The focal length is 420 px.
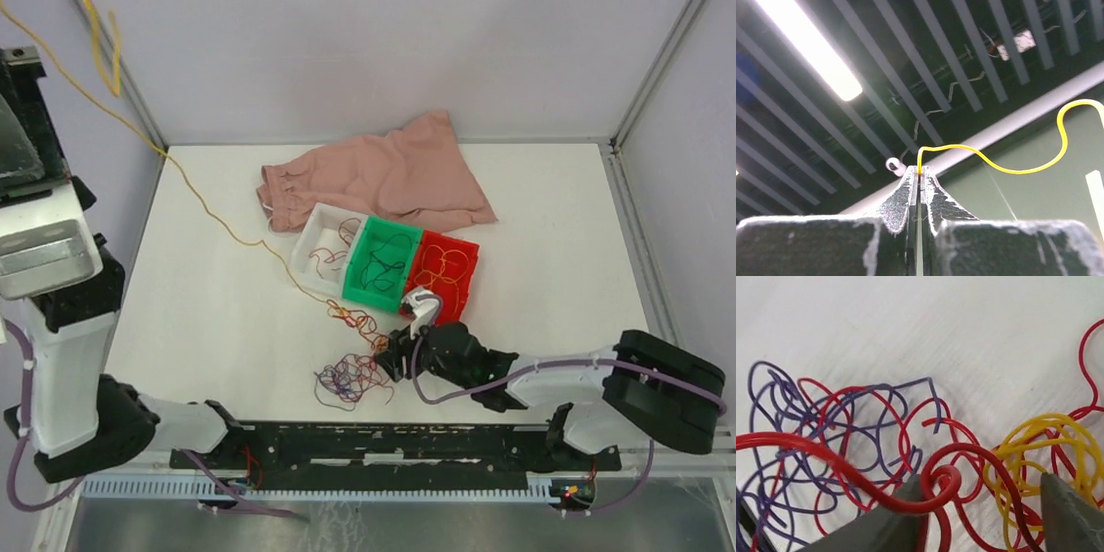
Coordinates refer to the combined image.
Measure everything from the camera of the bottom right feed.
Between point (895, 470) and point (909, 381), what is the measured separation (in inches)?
1.87

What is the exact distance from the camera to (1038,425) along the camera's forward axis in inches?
7.16

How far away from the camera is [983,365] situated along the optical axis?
20.9cm

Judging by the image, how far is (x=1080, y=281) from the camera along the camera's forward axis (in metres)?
0.194

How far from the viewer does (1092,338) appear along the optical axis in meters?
0.185

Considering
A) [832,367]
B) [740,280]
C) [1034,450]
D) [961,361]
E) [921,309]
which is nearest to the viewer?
[1034,450]

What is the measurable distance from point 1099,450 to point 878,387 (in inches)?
4.75

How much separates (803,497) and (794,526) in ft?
0.055

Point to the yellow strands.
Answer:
(1075, 456)

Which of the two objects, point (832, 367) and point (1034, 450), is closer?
point (1034, 450)

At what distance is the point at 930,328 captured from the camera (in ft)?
0.758

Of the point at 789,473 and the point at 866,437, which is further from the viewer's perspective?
the point at 789,473

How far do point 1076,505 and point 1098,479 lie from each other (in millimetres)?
74

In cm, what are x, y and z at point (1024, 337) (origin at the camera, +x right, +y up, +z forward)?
(5.1, 3.8, 20.2)

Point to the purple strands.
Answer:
(821, 432)

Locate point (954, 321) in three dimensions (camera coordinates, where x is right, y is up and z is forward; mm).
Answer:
(19, 49, 225)

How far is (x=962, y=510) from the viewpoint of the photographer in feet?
0.637

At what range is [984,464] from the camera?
0.623 feet

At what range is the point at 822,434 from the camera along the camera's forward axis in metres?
0.243
